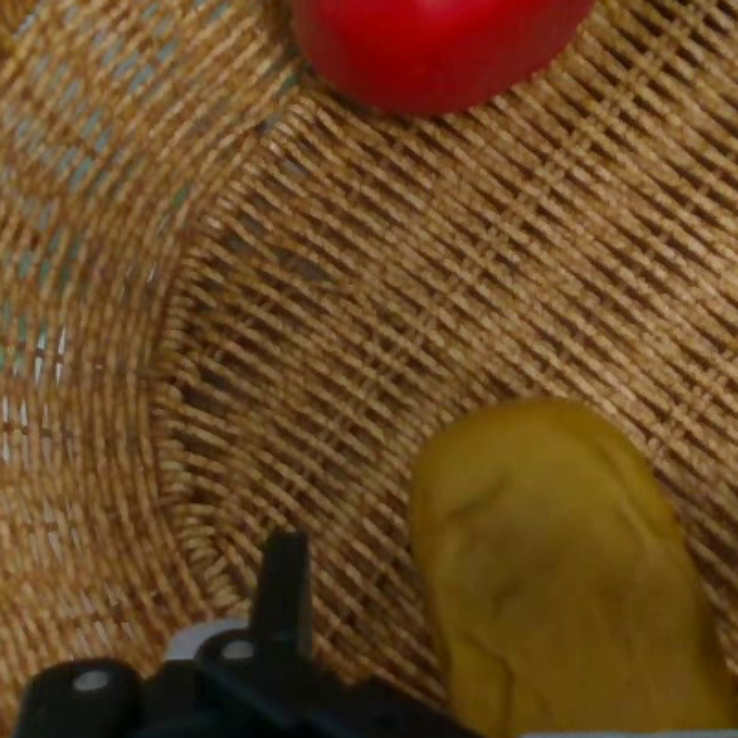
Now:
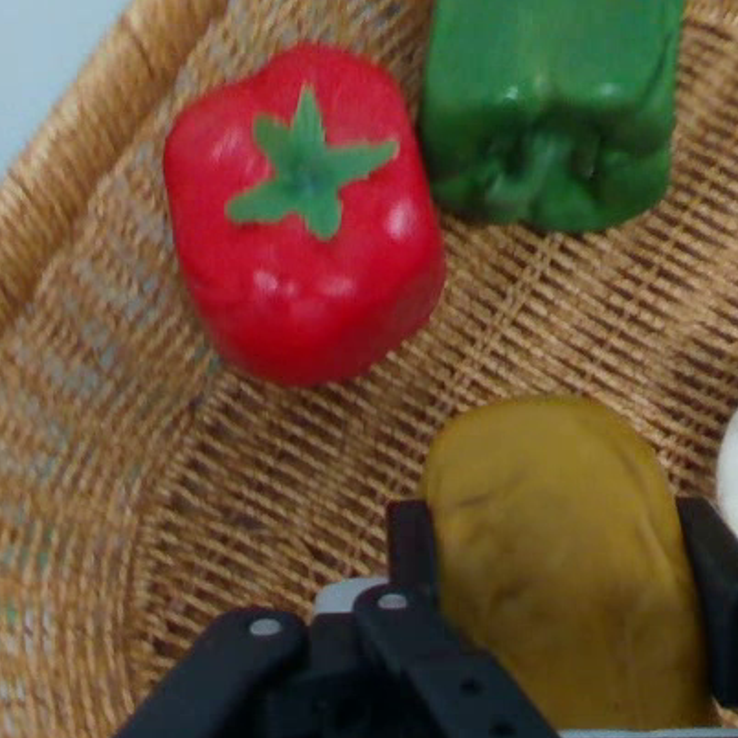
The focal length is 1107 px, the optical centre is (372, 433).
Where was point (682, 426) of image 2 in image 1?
out of view
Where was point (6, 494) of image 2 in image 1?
[32, 188]
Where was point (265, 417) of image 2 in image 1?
[342, 155]
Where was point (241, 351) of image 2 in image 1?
[340, 42]
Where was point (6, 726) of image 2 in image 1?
[3, 451]
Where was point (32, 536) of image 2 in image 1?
[55, 246]
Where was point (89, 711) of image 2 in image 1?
[100, 454]
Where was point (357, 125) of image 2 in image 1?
out of view
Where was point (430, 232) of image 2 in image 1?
out of view
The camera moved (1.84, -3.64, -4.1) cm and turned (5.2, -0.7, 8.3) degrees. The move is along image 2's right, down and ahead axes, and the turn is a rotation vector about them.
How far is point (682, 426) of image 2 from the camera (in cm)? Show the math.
Match in image 1: out of view, so can't triangulate
Estimated depth ~ 29.4 cm
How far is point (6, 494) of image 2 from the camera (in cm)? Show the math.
Match in image 1: (32, 188)
Lens distortion: small
Without the rotation = (32, 188) rotated by (-5.2, 0.7, -8.3) degrees = (27, 341)
Disparity in y = 341 - 494 = -153 px
Pixels from centre = 341 - 433 = -92 px
Depth = (focal length * move down - pixels from centre * move ahead) / disparity = (1107 * (-3.64) - (-92) * (-4.1)) / (-153) = (-4029.48 - 377.2) / (-153) = -4406.68 / (-153) = 28.8 cm
